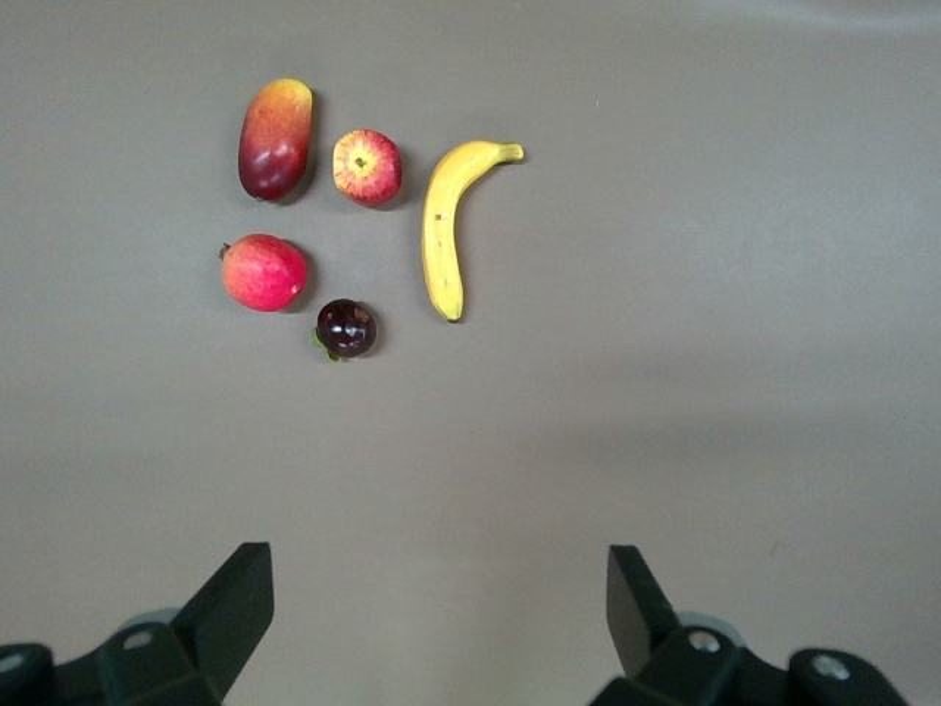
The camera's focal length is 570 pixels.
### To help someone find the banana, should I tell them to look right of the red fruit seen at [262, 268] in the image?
yes

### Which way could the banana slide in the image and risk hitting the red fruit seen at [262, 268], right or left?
left

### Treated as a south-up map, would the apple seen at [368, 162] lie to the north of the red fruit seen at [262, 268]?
no

